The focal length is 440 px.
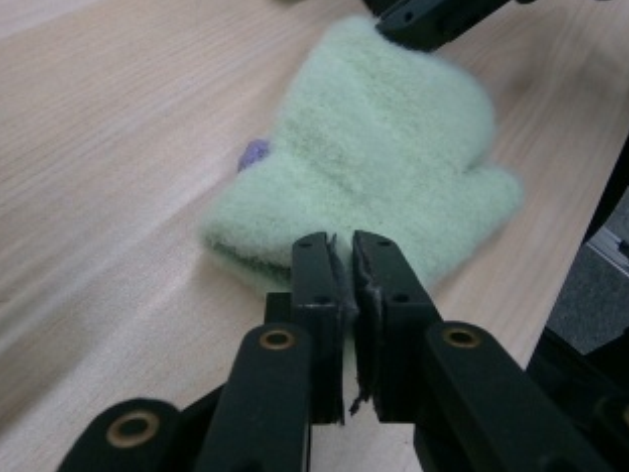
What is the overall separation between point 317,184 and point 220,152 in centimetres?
4.3

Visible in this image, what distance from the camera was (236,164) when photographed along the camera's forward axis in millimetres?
140

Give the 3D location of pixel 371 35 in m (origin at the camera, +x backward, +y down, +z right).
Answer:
(-0.153, -0.070, 0.020)

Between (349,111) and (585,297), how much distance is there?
3.706ft

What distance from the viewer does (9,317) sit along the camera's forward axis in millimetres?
101

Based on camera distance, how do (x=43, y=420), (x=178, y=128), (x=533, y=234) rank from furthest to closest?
(x=533, y=234), (x=178, y=128), (x=43, y=420)

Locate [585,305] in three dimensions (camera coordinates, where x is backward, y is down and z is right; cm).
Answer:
(-103.7, 16.4, 63.9)

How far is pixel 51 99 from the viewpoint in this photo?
0.13m

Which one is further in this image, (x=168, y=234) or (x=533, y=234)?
(x=533, y=234)

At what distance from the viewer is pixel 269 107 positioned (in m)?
0.15

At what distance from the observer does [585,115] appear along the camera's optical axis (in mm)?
212

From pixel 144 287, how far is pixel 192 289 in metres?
0.01

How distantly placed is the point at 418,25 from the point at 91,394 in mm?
145

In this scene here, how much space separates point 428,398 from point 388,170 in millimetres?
72

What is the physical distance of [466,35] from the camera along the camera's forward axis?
213mm

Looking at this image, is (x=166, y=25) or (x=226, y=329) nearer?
(x=226, y=329)

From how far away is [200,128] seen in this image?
0.467 ft

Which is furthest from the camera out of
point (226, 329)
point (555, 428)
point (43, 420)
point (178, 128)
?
point (178, 128)

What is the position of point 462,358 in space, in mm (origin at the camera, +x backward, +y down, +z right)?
(-62, 17, 21)

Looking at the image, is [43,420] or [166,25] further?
[166,25]

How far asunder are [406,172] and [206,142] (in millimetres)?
64

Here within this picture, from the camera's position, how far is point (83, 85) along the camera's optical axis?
13.6 centimetres

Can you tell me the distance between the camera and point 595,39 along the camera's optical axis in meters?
0.25
